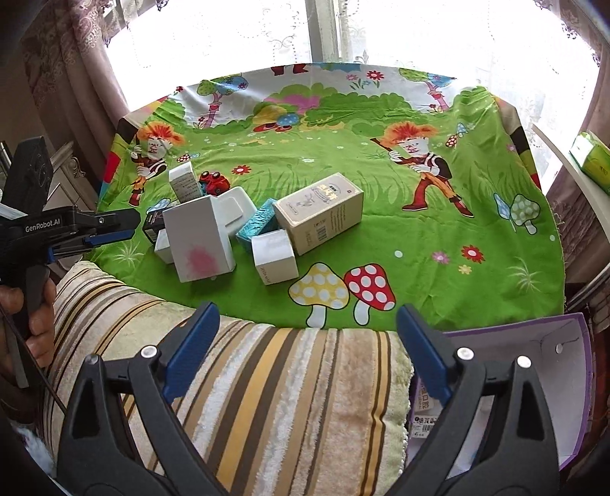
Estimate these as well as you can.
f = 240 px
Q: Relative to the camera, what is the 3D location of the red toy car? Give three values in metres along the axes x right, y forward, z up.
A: (-0.152, 0.351, 0.087)
